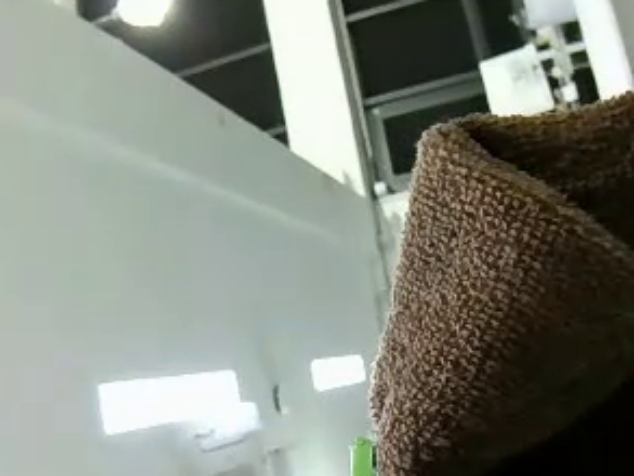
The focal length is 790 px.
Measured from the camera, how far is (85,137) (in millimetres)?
2786

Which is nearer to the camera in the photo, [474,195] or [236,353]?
[474,195]

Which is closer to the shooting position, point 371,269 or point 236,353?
point 236,353

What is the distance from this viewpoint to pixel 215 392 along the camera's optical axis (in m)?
3.292

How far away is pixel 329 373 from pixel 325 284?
2.051 ft

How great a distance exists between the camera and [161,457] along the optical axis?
2761 mm

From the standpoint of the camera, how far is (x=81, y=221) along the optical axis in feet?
8.669

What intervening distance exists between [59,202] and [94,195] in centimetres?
22.7

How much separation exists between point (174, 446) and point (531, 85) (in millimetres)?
3362

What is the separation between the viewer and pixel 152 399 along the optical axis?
110.75 inches

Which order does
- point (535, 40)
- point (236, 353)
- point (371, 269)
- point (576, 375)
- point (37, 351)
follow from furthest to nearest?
point (371, 269) → point (535, 40) → point (236, 353) → point (37, 351) → point (576, 375)

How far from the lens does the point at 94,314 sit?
2.591 metres

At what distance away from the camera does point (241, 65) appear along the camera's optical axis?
6748mm

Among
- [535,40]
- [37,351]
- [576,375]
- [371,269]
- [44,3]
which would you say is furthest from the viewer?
[371,269]

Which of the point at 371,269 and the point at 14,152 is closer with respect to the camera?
the point at 14,152

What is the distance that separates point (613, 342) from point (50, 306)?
2.442m

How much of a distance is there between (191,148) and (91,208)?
3.231ft

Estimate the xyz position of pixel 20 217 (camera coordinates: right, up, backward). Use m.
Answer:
(-0.919, 0.067, -2.333)

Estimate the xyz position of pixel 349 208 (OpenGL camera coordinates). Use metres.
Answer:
(0.252, 0.225, -6.046)

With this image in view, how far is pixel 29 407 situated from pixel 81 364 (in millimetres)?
316

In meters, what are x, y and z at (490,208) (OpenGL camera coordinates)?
(0.026, 0.004, -0.115)

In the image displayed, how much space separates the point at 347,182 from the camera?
6425 mm

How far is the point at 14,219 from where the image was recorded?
7.546ft
